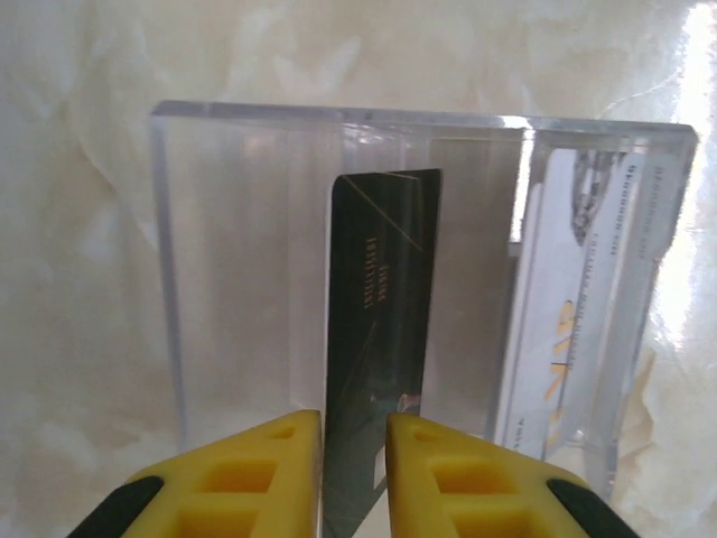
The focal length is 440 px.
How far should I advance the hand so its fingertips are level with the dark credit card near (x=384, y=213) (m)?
0.013 meters
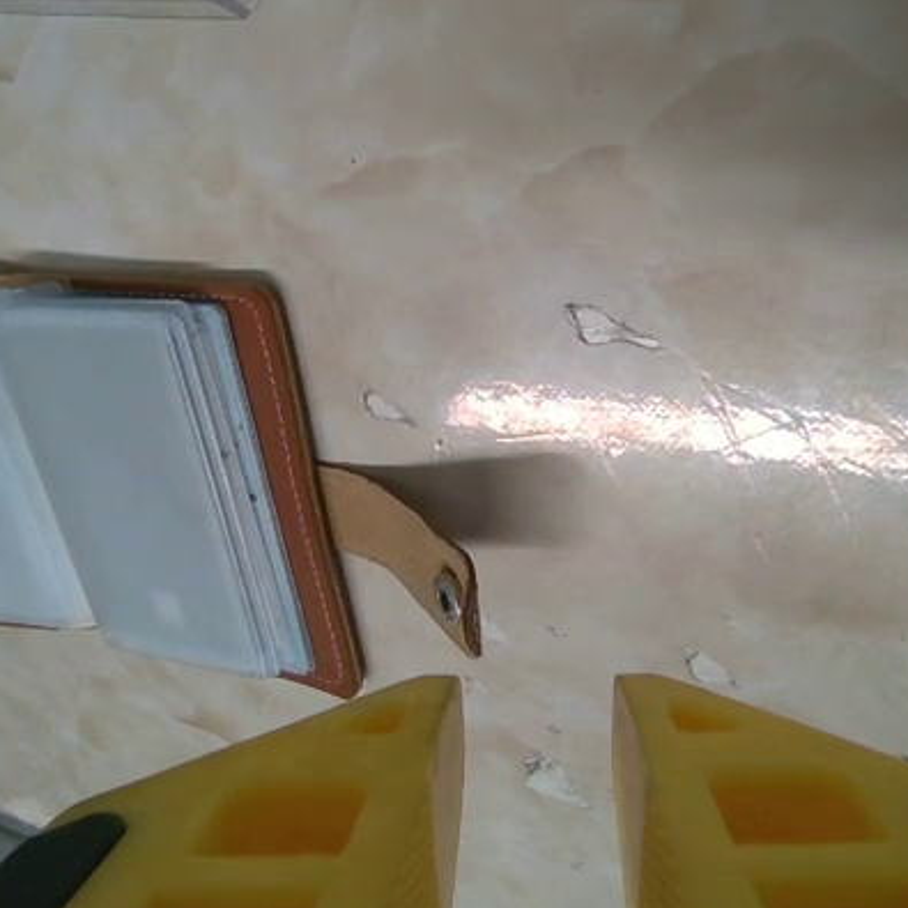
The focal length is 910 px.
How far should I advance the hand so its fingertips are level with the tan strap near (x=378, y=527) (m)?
0.092 meters
